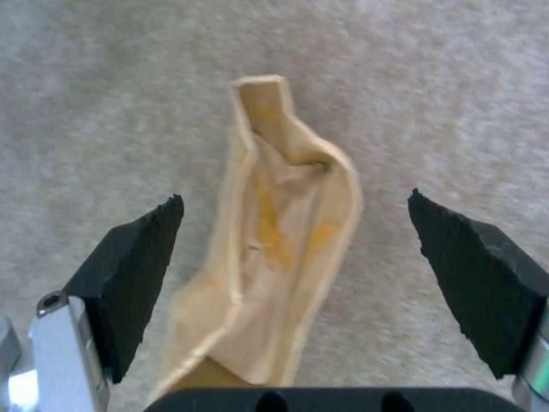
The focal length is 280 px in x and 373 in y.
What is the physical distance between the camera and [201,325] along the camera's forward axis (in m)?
0.179

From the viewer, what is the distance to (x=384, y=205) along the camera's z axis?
0.712 feet

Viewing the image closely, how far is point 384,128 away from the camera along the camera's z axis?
22.0 cm

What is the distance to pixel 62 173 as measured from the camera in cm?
26.6

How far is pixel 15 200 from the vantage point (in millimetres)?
272

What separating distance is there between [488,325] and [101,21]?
0.335m

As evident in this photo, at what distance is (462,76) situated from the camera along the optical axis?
0.696 ft

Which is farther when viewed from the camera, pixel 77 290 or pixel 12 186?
pixel 12 186

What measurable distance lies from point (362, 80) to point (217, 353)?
0.653 ft

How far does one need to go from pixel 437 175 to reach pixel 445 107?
4.0 cm

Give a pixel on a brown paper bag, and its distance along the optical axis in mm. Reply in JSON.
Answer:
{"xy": [280, 241], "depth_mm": 217}

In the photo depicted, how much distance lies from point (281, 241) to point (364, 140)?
0.089m

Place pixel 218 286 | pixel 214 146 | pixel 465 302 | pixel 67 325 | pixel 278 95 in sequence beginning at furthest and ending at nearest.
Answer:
1. pixel 214 146
2. pixel 218 286
3. pixel 278 95
4. pixel 465 302
5. pixel 67 325

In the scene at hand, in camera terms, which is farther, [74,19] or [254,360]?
[74,19]

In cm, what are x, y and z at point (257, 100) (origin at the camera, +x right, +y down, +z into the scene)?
(-1.1, -4.9, 17.0)

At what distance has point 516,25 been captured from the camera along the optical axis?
206 millimetres

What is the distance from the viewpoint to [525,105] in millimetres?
204

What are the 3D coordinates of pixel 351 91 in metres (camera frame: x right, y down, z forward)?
(0.062, -0.070, 0.226)
